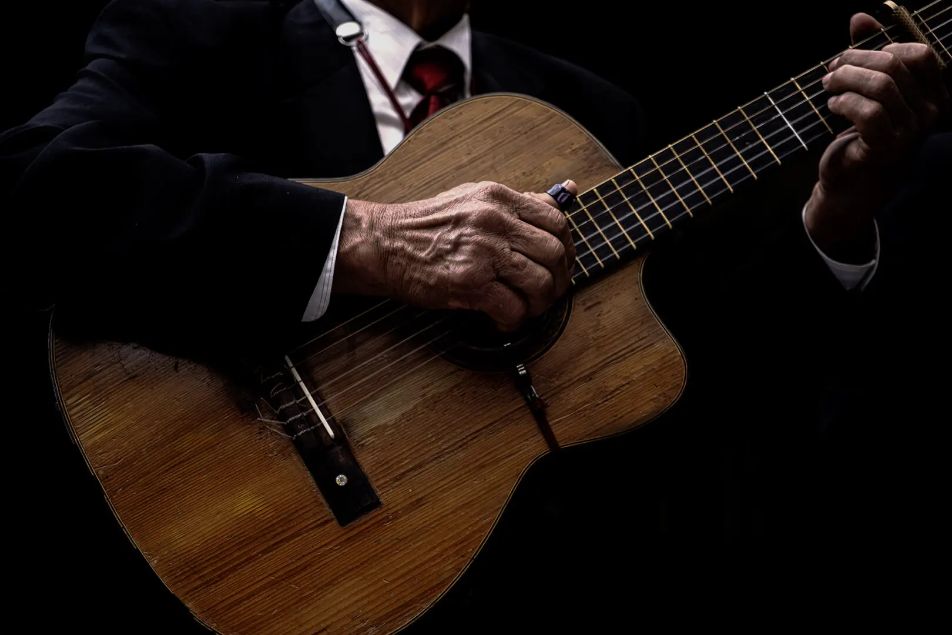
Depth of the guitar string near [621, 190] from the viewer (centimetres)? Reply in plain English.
The z-distance from the camera to the guitar string near [621, 190] is 69.0 centimetres.
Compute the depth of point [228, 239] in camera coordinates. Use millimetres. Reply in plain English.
Measured from the camera, point [228, 239] is 631 millimetres away.
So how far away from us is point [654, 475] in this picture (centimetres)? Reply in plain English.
The range from the camera to point [654, 475] is 89.3 centimetres.
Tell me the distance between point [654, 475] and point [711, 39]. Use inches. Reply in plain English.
As the crow flies, point [654, 475] to point [711, 39] is 18.4 inches.
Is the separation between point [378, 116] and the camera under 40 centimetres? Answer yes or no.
no
